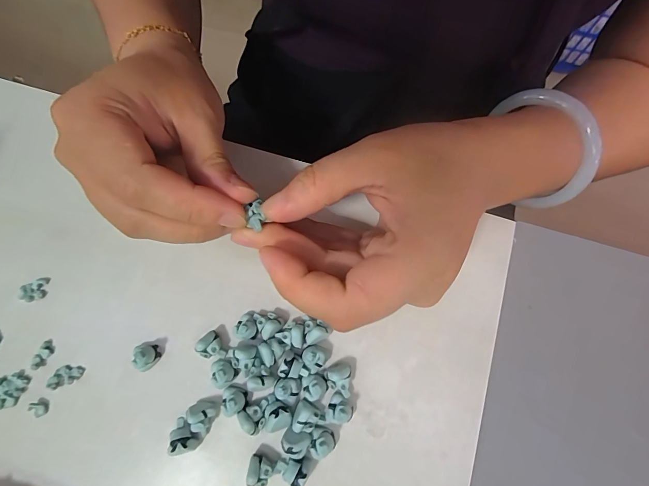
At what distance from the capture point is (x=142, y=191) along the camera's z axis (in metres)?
0.114

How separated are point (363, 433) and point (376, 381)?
0.023 metres

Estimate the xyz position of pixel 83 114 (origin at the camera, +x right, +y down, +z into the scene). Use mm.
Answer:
(-84, -45, 117)

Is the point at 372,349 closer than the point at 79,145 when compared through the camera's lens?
No

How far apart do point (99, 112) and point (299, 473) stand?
158 mm

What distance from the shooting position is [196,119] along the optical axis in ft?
0.469

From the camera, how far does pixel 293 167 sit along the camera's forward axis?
0.637 ft

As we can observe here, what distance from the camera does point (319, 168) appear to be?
128 mm

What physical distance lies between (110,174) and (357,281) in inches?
3.55

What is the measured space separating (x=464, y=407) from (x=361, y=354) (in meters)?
0.052

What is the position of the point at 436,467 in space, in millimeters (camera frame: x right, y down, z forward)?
(49, 98, 146)

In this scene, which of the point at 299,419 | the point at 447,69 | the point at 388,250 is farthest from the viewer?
the point at 447,69

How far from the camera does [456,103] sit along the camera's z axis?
0.268 m

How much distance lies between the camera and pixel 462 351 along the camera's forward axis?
0.160 metres

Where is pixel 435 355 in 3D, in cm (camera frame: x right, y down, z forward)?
(5.4, 5.4, 16.1)

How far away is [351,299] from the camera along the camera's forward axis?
0.104 metres

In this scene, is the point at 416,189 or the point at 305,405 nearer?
the point at 416,189

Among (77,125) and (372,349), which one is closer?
(77,125)

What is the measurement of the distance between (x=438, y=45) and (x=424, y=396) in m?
0.255

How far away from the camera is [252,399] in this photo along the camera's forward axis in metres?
0.158

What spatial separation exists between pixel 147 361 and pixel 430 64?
0.283 metres

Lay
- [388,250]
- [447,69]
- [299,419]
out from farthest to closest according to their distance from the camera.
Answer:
[447,69]
[299,419]
[388,250]

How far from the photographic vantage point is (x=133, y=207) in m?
0.120
